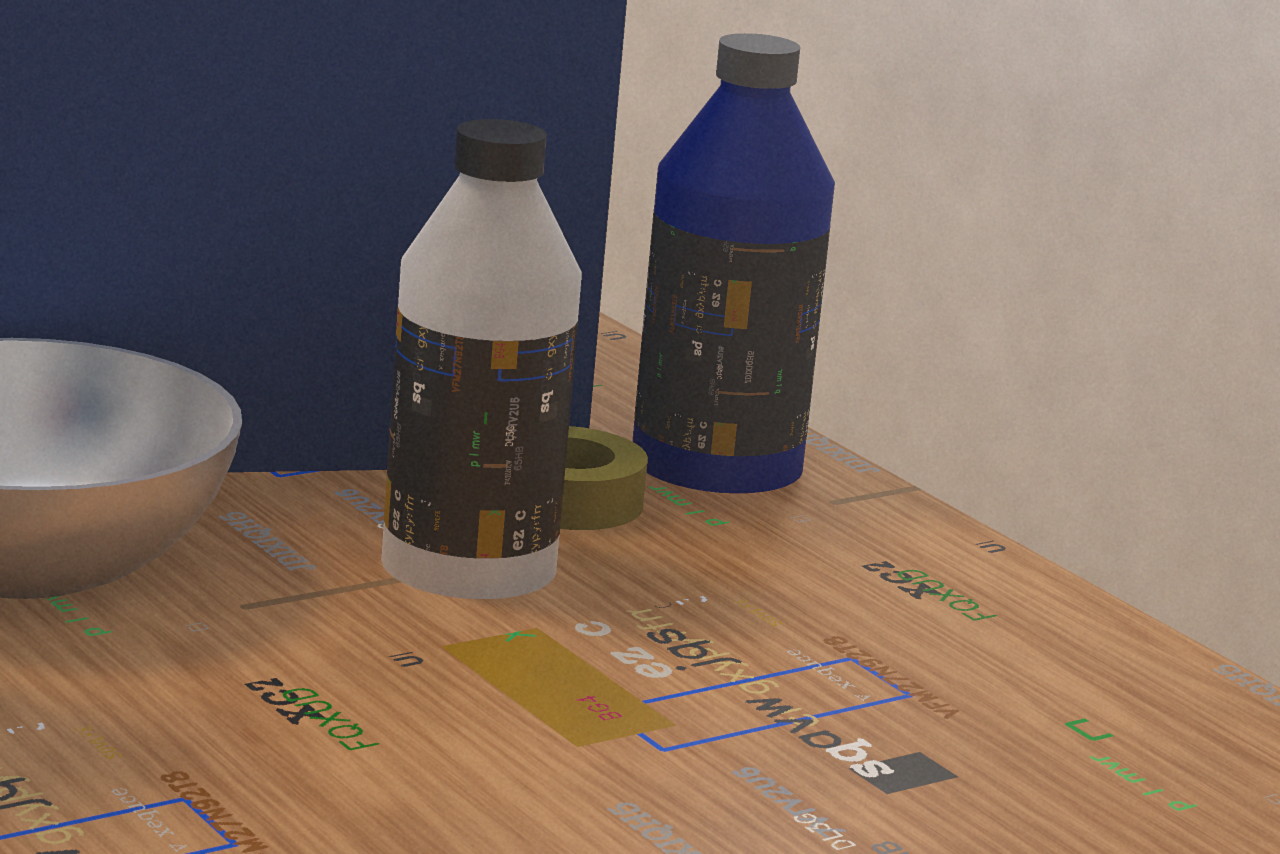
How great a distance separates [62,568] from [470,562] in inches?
5.55

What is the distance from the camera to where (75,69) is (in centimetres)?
116.3

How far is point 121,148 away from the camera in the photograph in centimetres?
117.7

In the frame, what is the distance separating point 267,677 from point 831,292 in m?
0.68

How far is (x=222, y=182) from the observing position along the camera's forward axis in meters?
1.19

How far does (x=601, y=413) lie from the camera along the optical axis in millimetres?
1326

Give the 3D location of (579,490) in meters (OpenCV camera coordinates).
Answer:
(-0.022, 0.023, 1.203)

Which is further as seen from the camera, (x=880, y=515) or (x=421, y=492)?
(x=880, y=515)

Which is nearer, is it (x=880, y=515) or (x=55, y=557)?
(x=55, y=557)

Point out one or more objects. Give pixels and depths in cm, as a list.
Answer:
- bottle (735, 282): 122.7 cm

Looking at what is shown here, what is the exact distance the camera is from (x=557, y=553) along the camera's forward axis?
1.17 metres

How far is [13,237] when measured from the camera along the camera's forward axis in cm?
117.8

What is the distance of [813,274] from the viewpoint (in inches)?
48.88

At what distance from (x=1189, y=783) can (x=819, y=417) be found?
2.233 feet

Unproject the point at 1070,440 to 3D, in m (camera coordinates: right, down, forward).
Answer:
(0.200, 0.006, 1.562)

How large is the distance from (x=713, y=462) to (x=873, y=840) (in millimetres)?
279

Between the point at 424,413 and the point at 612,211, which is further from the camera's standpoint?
the point at 612,211

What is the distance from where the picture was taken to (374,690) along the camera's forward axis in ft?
3.50
